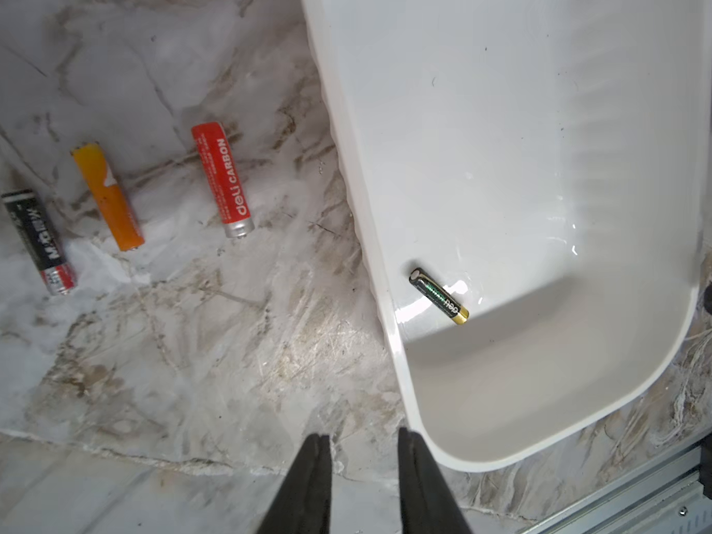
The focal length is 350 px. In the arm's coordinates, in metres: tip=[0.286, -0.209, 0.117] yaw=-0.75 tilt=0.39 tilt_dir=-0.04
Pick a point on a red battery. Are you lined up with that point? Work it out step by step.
Red battery: at (208, 133)
Where the gripper would land: (310, 308)
Gap right in the image ≈ -0.042 m
Gap up in the image ≈ 0.085 m
Image right, in the arm's axes = (cos(yaw), sin(yaw)) = (cos(-0.75), sin(-0.75)) = (0.732, -0.682)
Image up, in the arm's axes = (-sin(yaw), cos(yaw)) = (0.682, 0.732)
Move = gap right * image right + gap up * image up = -0.042 * (0.732, -0.682) + 0.085 * (0.682, 0.732) = (0.027, 0.091) m
New position = tip + move = (0.286, -0.209) + (0.027, 0.091) = (0.313, -0.118) m
Length of the move = sqrt(0.027^2 + 0.091^2) = 0.095 m
Lined up (within 0.02 m)? 0.095 >= 0.02, so no
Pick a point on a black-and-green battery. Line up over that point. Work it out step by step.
Black-and-green battery: at (422, 282)
Where the gripper would land: (310, 308)
Gap right in the image ≈ 0.063 m
Gap up in the image ≈ 0.011 m
Image right, in the arm's axes = (cos(yaw), sin(yaw)) = (cos(-0.75), sin(-0.75)) = (0.732, -0.682)
Image up, in the arm's axes = (-sin(yaw), cos(yaw)) = (0.682, 0.732)
Move = gap right * image right + gap up * image up = 0.063 * (0.732, -0.682) + 0.011 * (0.682, 0.732) = (0.054, -0.035) m
New position = tip + move = (0.286, -0.209) + (0.054, -0.035) = (0.340, -0.244) m
Length of the move = sqrt(0.054^2 + (-0.035)^2) = 0.064 m
Already lined up (within 0.02 m)? 0.064 >= 0.02, so no
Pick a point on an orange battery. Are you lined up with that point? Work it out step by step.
Orange battery: at (112, 203)
Where the gripper would land: (310, 308)
Gap right in the image ≈ -0.084 m
Gap up in the image ≈ 0.057 m
Image right, in the arm's axes = (cos(yaw), sin(yaw)) = (cos(-0.75), sin(-0.75)) = (0.732, -0.682)
Image up, in the arm's axes = (-sin(yaw), cos(yaw)) = (0.682, 0.732)
Move = gap right * image right + gap up * image up = -0.084 * (0.732, -0.682) + 0.057 * (0.682, 0.732) = (-0.023, 0.099) m
New position = tip + move = (0.286, -0.209) + (-0.023, 0.099) = (0.263, -0.110) m
Length of the move = sqrt((-0.023)^2 + 0.099^2) = 0.102 m
Lined up (within 0.02 m)? 0.102 >= 0.02, so no
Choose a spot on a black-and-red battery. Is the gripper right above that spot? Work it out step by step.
Black-and-red battery: at (22, 205)
Where the gripper would land: (310, 308)
Gap right in the image ≈ -0.115 m
Gap up in the image ≈ 0.058 m
Image right, in the arm's axes = (cos(yaw), sin(yaw)) = (cos(-0.75), sin(-0.75)) = (0.732, -0.682)
Image up, in the arm's axes = (-sin(yaw), cos(yaw)) = (0.682, 0.732)
Move = gap right * image right + gap up * image up = -0.115 * (0.732, -0.682) + 0.058 * (0.682, 0.732) = (-0.045, 0.121) m
New position = tip + move = (0.286, -0.209) + (-0.045, 0.121) = (0.241, -0.088) m
Length of the move = sqrt((-0.045)^2 + 0.121^2) = 0.129 m
Lined up (within 0.02 m)? 0.129 >= 0.02, so no
